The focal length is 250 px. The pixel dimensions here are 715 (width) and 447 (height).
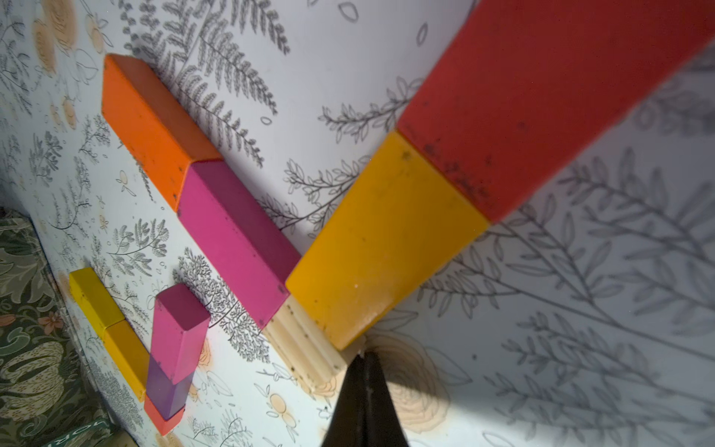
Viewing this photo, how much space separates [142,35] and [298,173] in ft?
0.328

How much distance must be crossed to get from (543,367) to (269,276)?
0.284 feet

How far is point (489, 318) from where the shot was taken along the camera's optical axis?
0.072 metres

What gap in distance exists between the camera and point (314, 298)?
0.266 ft

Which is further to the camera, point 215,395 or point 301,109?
point 215,395

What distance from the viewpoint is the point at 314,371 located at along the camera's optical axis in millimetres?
91

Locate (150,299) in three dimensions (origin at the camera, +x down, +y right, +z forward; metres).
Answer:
(0.052, -0.156, 0.186)

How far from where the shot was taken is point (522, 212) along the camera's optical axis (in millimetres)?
62

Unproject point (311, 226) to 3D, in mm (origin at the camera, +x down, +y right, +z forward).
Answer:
(1, -18, 94)

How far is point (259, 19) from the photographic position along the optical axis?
8.2 cm

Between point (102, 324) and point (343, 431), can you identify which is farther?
point (102, 324)

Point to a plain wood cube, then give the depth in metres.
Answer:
(309, 348), 0.090 metres

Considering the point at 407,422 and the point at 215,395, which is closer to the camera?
the point at 407,422

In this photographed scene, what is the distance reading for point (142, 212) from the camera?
15.6cm

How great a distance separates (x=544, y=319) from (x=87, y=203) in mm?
293

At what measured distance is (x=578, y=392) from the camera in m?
0.066

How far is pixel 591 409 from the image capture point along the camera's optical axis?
65 millimetres

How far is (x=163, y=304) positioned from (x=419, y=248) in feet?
0.489
